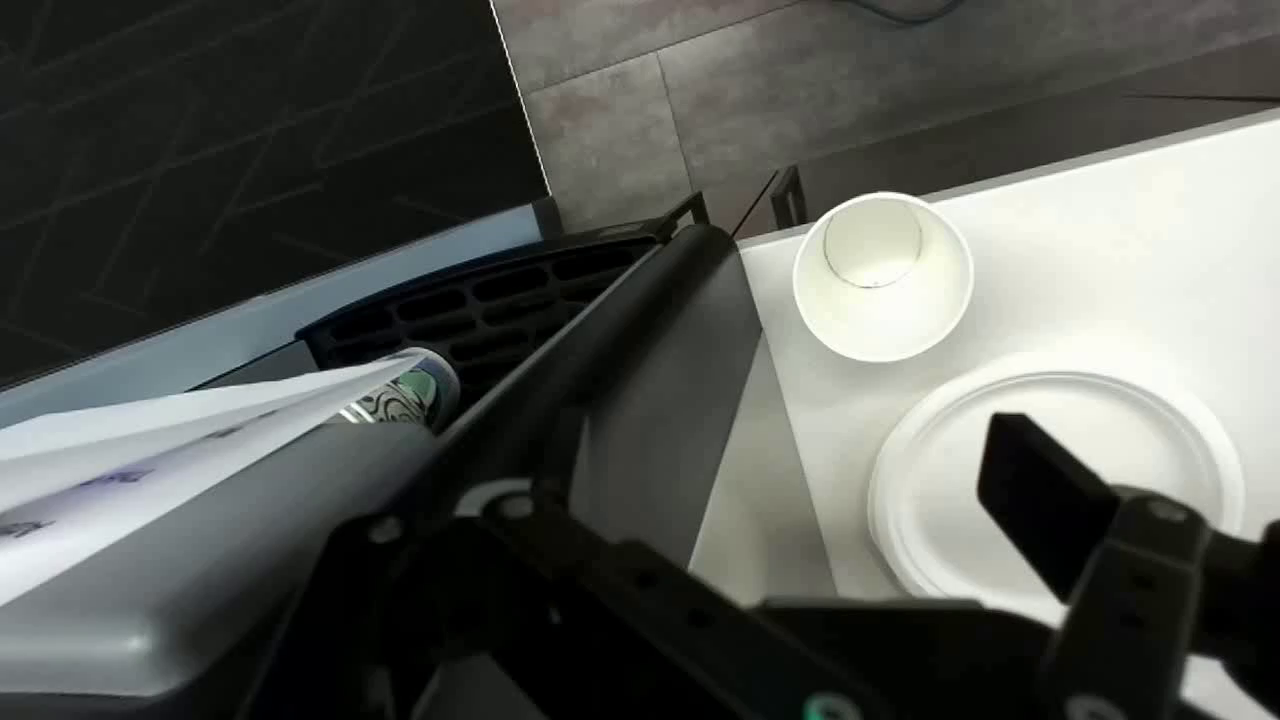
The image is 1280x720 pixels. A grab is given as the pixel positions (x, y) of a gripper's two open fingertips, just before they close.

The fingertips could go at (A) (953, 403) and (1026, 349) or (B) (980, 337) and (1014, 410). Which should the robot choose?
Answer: B

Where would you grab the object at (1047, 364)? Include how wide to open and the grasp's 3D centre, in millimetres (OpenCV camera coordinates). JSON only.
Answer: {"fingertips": [[971, 349], [997, 406]], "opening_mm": 44, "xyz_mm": [224, 10, 484]}

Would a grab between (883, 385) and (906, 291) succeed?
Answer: Yes

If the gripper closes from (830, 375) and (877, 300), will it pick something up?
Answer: Yes

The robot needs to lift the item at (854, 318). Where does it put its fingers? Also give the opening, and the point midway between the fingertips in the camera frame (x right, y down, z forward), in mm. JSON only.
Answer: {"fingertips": [[902, 368], [985, 225]], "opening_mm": 88, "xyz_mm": [162, -34, 400]}

